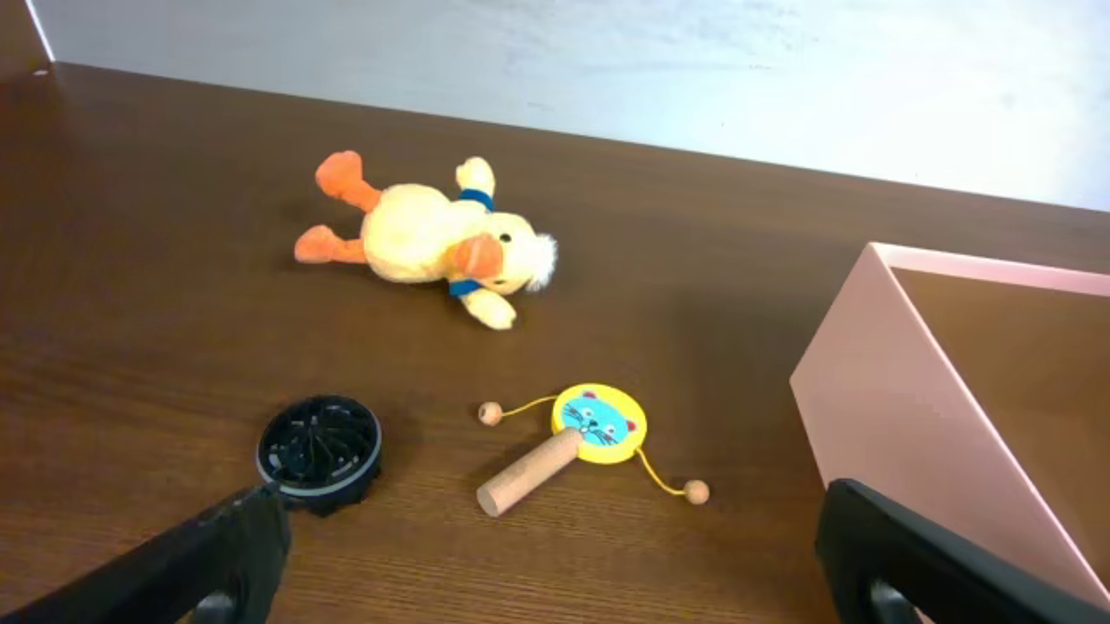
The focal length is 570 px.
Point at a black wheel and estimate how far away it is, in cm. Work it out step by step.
Pixel: (319, 453)
Edges: (257, 455), (380, 455)
Size in the image = 380 − 257 = 123 px
True size ≈ 5.1 cm
Distance from the camera = focal length × true size ÷ size in the image = 570 × 5.1 ÷ 123 = 23.6 cm
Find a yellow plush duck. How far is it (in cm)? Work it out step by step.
Pixel: (425, 238)
Edges: (317, 183), (554, 267)
Size in the image = √((554 − 317)² + (267 − 183)²) = 251 px
True size ≈ 15.5 cm
Distance from the camera = focal length × true size ÷ size in the image = 570 × 15.5 ÷ 251 = 35.2 cm
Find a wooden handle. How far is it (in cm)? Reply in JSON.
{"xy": [528, 474], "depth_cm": 25.4}
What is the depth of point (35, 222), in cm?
37.3
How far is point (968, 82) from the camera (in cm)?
54.0
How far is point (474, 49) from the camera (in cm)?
55.4
